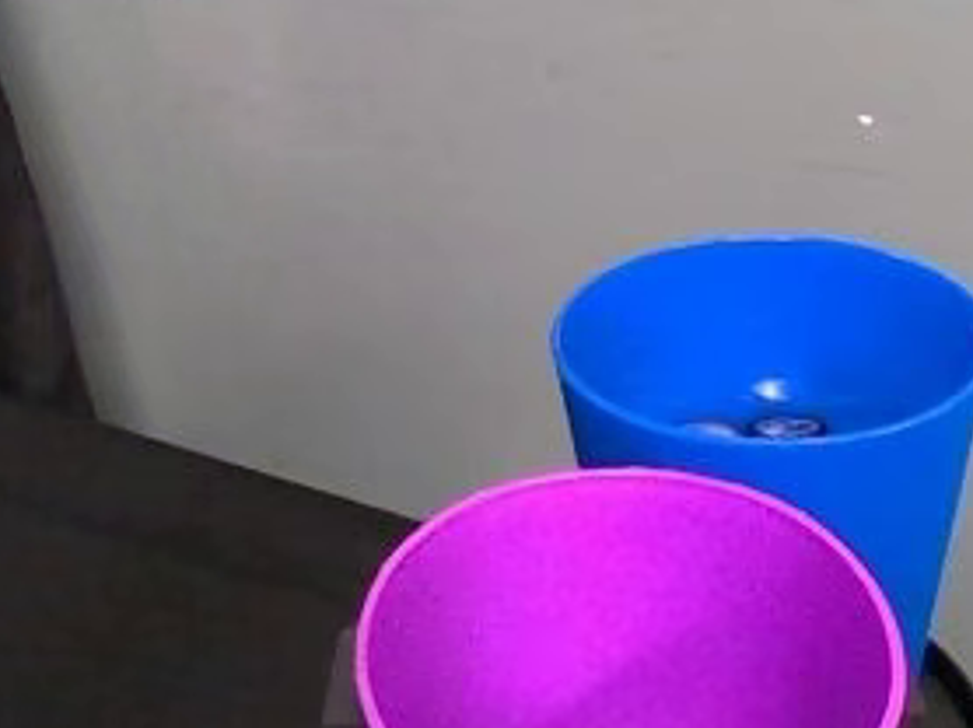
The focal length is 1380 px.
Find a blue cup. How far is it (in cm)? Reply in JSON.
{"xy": [810, 369], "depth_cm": 23.1}
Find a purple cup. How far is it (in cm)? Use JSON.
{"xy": [631, 680], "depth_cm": 16.1}
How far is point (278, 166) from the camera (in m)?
0.810
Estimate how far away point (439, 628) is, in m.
0.154
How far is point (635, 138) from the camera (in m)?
0.667
